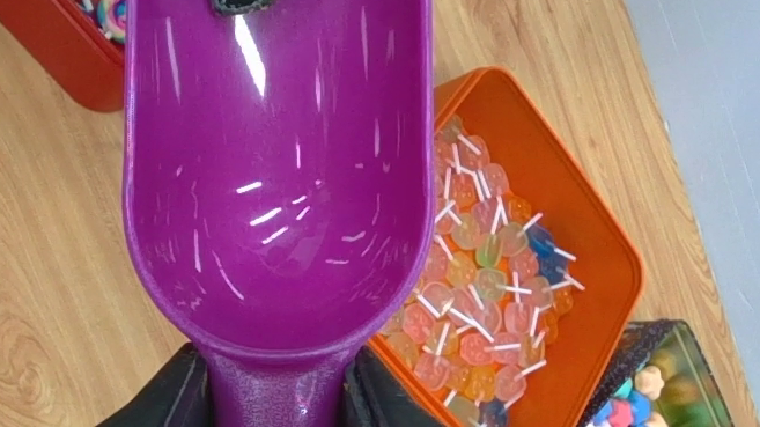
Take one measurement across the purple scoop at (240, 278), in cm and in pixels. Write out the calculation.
True size ≈ 5.0 cm
Opposite edges: (140, 278), (417, 278)
Size in pixels = 417 - 140 = 277 px
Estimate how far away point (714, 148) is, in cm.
58.4
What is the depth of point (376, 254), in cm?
14.1
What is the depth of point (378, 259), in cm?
14.1
